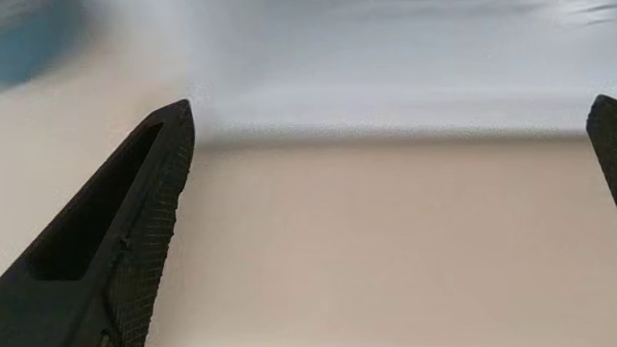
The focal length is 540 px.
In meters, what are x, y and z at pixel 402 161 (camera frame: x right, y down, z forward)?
(0.058, -0.008, 0.330)

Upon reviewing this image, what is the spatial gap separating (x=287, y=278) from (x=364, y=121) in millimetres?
99

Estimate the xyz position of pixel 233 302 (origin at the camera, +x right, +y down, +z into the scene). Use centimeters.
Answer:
(-4.0, 7.0, 30.8)

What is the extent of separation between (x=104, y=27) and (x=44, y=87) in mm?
65

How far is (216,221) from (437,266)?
0.133 m

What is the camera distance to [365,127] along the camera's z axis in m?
0.318

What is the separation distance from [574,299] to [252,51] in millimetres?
223

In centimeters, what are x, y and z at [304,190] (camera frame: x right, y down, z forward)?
(-0.2, 1.0, 33.3)

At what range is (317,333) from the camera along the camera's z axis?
29.2 cm

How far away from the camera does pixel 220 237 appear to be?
32.9 cm

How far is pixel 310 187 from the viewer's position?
334 millimetres

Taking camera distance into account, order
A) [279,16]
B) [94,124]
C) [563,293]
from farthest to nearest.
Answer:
[94,124] → [279,16] → [563,293]

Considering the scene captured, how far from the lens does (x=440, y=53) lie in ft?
0.995

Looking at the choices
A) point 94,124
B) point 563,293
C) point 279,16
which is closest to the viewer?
point 563,293

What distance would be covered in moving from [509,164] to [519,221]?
3.6 centimetres

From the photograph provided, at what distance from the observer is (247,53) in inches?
12.47

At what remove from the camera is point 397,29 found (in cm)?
31.5

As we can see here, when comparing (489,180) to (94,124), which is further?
(94,124)

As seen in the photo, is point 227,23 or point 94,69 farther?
point 94,69

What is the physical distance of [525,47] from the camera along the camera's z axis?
295 mm

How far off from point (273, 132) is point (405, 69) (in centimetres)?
8.8

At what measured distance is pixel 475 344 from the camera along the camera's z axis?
10.76 inches
